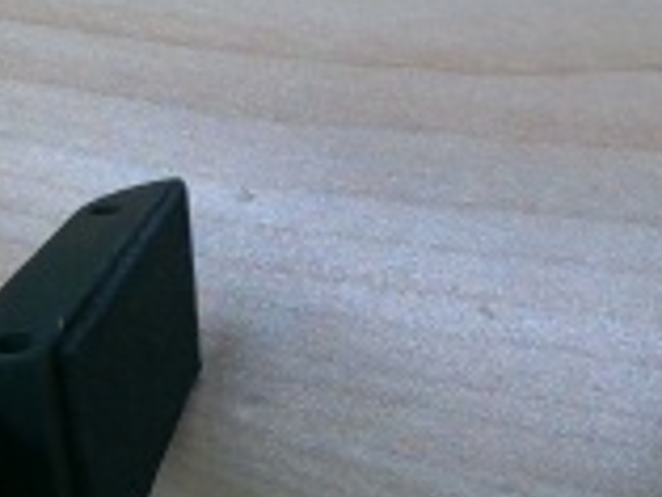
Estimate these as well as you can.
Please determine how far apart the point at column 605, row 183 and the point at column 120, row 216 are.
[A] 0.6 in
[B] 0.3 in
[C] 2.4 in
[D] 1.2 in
[C]
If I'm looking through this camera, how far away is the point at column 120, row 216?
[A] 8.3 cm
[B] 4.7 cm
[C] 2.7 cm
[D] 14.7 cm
[A]
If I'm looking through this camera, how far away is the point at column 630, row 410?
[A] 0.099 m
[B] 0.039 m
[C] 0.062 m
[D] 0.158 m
[A]
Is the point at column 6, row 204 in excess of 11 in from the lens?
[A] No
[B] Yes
[A]
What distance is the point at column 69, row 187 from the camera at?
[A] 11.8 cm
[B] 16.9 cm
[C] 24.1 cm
[A]
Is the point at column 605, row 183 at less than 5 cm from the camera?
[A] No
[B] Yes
[A]
